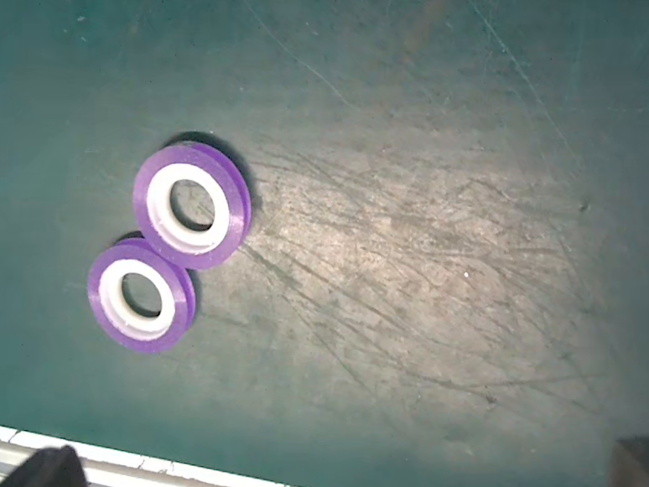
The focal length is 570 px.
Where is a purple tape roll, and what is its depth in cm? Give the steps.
Position in the image: (199, 163)
Endpoints: (157, 153), (228, 255)
Apparent span = √((228 - 157)² + (255 - 153)²) = 124 px
Real span ≈ 5.2 cm
Distance from the camera = focal length × real span / apparent span = 570 × 5.2 / 124 = 23.9 cm
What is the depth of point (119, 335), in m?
0.27
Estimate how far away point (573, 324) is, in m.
0.23
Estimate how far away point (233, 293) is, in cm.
26.3
